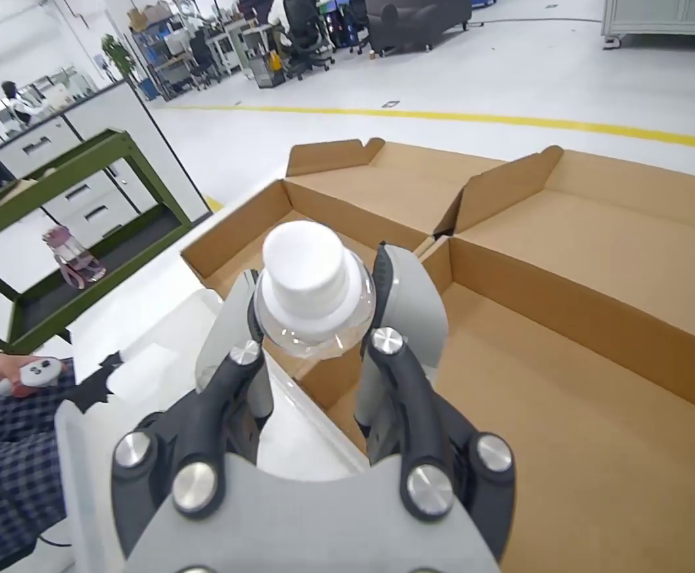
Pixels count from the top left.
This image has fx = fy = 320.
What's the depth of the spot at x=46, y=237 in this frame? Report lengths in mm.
approx. 897 millimetres
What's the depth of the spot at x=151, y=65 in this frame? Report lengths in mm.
approx. 4831 millimetres
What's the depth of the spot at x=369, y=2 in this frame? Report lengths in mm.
approx. 3308 millimetres
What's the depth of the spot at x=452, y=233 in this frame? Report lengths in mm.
approx. 349 millimetres
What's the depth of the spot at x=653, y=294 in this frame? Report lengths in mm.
approx. 237 millimetres
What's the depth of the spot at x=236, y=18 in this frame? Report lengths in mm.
approx. 4075 millimetres
